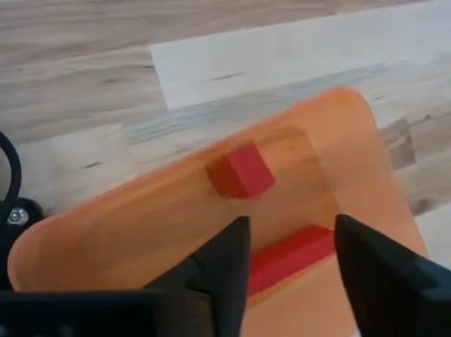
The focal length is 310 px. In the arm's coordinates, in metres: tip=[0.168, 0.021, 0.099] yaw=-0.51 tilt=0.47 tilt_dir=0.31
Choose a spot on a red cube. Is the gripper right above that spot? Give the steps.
Red cube: pixel (240, 172)
Spot straight below the gripper: (226, 202)
Error right in the image ≈ 0.001 m
Error up in the image ≈ 0.021 m
Image right, in the arm's axes = (cos(yaw), sin(yaw)) = (cos(-0.51), sin(-0.51)) = (0.873, -0.488)
Image up, in the arm's axes = (-sin(yaw), cos(yaw)) = (0.488, 0.873)
Move = error right · image right + error up · image up = 0.001 · (0.873, -0.488) + 0.021 · (0.488, 0.873) = (0.011, 0.018) m
New position = tip + move = (0.168, 0.021) + (0.011, 0.018) = (0.179, 0.039) m
Distance to move = √(0.011² + 0.018²) = 0.021 m
Lined up (within 0.02 m)? 0.021 ≥ 0.02, so no
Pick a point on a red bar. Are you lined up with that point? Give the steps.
Red bar: pixel (284, 258)
Spot straight below the gripper: (226, 202)
Error right in the image ≈ 0.033 m
Error up in the image ≈ -0.036 m
Image right, in the arm's axes = (cos(yaw), sin(yaw)) = (cos(-0.51), sin(-0.51)) = (0.873, -0.488)
Image up, in the arm's axes = (-sin(yaw), cos(yaw)) = (0.488, 0.873)
Move = error right · image right + error up · image up = 0.033 · (0.873, -0.488) + (-0.036) · (0.488, 0.873) = (0.011, -0.048) m
New position = tip + move = (0.168, 0.021) + (0.011, -0.048) = (0.179, -0.027) m
Distance to move = √(0.011² + (-0.048)²) = 0.049 m
Lined up (within 0.02 m)? 0.049 ≥ 0.02, so no
